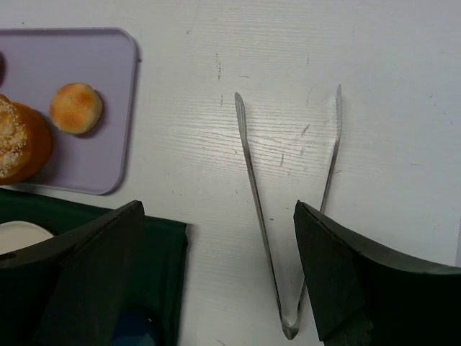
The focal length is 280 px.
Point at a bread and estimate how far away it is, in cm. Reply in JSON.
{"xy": [26, 143], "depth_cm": 32.3}
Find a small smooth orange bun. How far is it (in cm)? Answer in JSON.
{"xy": [75, 107], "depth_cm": 34.4}
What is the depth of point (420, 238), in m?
0.294
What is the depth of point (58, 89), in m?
0.356
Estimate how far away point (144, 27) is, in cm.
37.0
